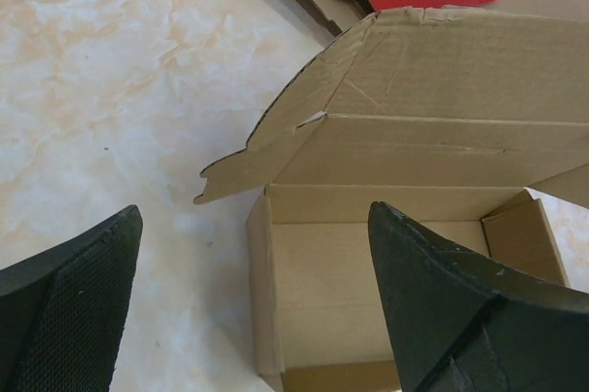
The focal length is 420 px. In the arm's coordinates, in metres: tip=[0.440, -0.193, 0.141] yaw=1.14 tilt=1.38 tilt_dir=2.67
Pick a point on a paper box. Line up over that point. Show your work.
Paper box: at (452, 105)
Going straight down, the gripper lands at: (208, 285)
Offset right in the picture ≈ 0.070 m
Offset up in the picture ≈ 0.041 m
Picture right, in the arm's axes = (cos(yaw), sin(yaw)) = (cos(1.14), sin(1.14)) = (0.418, 0.909)
Picture up, in the arm's axes = (-sin(yaw), cos(yaw)) = (-0.909, 0.418)
Move = offset right × picture right + offset up × picture up = 0.070 × (0.418, 0.909) + 0.041 × (-0.909, 0.418) = (-0.008, 0.081) m
Target = tip + move = (0.440, -0.193) + (-0.008, 0.081) = (0.432, -0.112) m
Distance to move = √((-0.008)² + 0.081²) = 0.081 m
Already lined up (within 0.02 m)? 0.081 ≥ 0.02, so no
